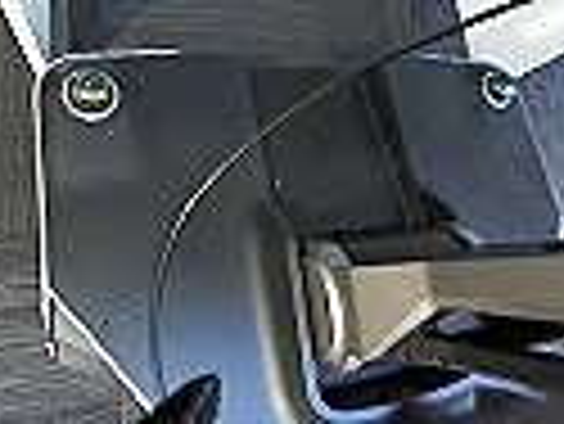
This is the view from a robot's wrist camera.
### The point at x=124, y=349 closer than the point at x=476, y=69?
yes

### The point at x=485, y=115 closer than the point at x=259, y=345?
no

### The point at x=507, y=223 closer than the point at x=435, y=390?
no

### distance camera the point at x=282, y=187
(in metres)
0.490m

